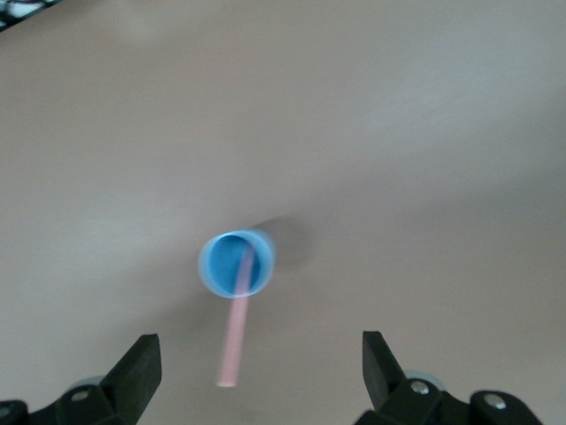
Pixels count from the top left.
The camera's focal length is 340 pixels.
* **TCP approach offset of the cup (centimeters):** 23.3
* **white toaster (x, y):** not in view
